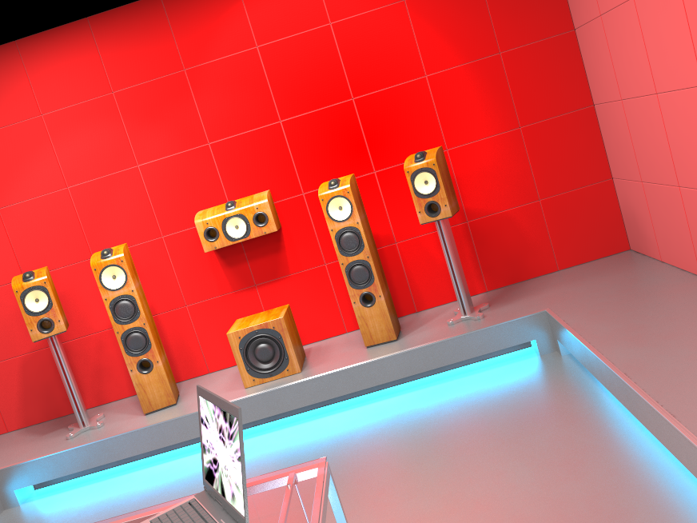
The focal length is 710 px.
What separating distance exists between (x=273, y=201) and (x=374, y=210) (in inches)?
26.7

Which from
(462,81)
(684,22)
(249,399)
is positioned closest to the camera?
(684,22)

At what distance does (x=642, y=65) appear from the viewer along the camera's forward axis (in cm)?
369

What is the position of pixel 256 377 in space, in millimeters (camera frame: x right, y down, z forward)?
(-553, 703, 4310)

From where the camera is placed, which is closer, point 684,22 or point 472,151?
point 684,22

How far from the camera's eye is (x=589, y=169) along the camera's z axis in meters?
4.67

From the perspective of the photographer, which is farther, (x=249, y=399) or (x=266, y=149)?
(x=266, y=149)

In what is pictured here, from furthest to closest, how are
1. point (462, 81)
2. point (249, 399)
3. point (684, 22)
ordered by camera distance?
point (462, 81) > point (249, 399) > point (684, 22)

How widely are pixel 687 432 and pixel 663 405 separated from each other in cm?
23

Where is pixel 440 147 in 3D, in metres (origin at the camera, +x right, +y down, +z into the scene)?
(0.56, -0.69, 4.27)

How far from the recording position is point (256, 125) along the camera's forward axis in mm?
4669

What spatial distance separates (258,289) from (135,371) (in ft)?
3.18

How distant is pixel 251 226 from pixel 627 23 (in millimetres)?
2486

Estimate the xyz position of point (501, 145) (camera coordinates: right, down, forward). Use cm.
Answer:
(101, -76, 466)

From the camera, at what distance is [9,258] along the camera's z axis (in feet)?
15.9

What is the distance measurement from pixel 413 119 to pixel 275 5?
116 cm

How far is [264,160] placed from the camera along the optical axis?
4704 millimetres

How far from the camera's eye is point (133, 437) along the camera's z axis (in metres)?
4.20

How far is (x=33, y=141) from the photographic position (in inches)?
186

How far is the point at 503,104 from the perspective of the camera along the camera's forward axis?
15.1 feet

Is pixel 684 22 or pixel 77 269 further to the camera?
pixel 77 269

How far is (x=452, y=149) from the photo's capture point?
4.67 metres

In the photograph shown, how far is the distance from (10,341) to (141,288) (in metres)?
1.17
